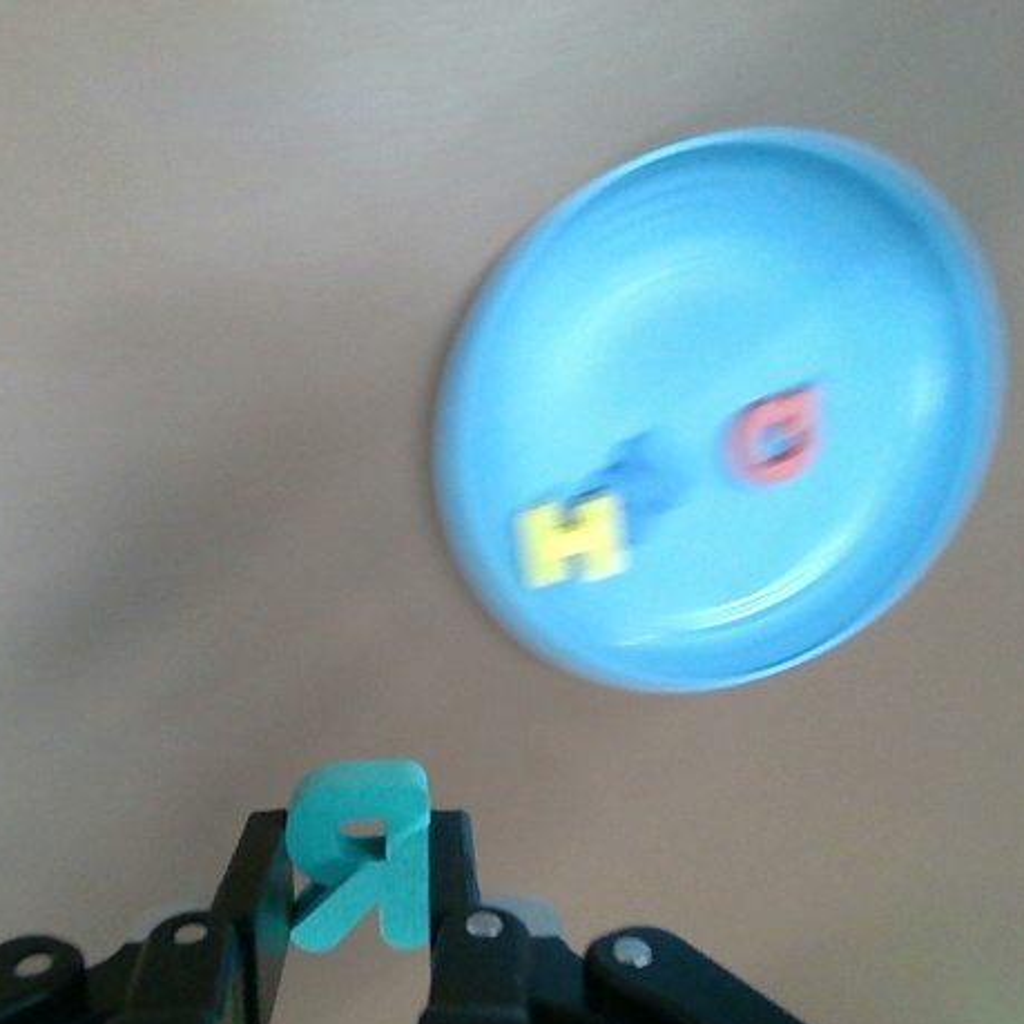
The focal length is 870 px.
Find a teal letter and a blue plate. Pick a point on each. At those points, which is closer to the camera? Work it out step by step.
Teal letter: at (358, 857), depth: about 14.3 cm
Blue plate: at (721, 402), depth: about 31.8 cm
Compare the depths: 14.3 < 31.8
Answer: teal letter
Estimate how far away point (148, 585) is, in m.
0.328
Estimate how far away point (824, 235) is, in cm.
29.7
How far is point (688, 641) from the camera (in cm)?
34.0
